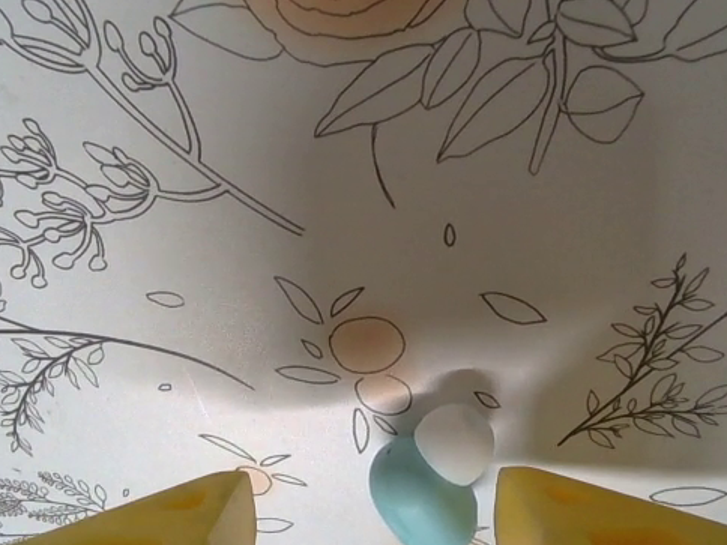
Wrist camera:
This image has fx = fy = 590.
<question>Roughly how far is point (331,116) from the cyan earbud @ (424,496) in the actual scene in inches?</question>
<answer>2.4</answer>
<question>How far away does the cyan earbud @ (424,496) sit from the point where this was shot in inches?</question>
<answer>3.7</answer>
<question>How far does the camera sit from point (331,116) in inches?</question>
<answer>3.2</answer>
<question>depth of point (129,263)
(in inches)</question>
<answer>3.9</answer>
